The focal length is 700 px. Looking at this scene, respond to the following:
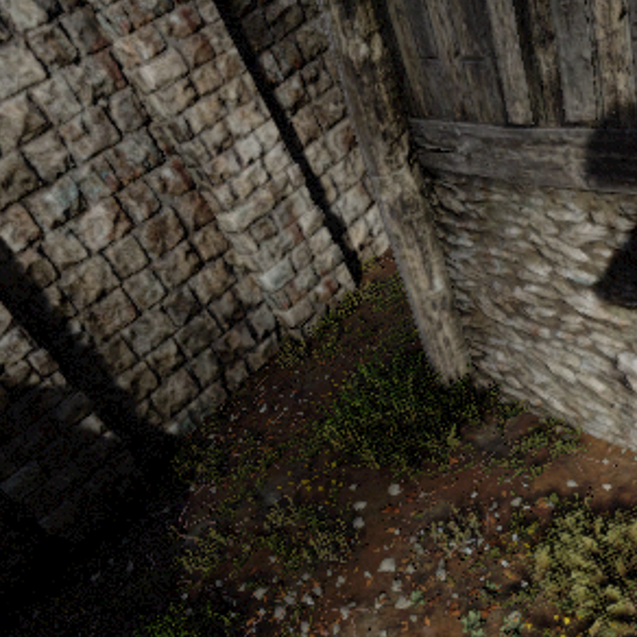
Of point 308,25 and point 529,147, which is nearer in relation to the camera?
point 529,147

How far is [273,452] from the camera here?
8355 millimetres

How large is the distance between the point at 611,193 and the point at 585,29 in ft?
3.15

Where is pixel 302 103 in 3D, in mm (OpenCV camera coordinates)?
(-221, -3067, 10483)

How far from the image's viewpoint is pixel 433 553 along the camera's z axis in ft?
19.3

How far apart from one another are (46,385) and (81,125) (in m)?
3.06

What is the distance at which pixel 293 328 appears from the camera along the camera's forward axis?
10.3 metres

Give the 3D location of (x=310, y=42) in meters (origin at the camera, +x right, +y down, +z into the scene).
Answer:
(-0.09, -3.92, 10.49)

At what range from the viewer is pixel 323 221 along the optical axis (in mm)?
10371

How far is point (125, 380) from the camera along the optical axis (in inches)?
357

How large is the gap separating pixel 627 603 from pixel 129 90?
25.2 ft

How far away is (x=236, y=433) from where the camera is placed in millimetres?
9160

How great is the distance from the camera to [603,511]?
5377mm

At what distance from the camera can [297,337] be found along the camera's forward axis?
10431mm

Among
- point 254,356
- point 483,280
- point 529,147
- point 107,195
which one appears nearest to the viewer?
point 529,147

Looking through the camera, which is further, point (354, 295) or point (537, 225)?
point (354, 295)

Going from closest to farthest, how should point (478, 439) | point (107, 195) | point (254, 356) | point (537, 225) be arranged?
point (537, 225) < point (478, 439) < point (107, 195) < point (254, 356)

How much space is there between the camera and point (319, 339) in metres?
10.2

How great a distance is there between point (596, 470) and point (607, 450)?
0.24 metres

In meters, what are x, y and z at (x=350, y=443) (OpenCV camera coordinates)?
(0.35, 1.38, 7.45)

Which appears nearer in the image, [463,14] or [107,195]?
[463,14]

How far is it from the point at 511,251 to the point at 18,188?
5.56 m

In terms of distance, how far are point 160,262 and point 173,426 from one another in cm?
223
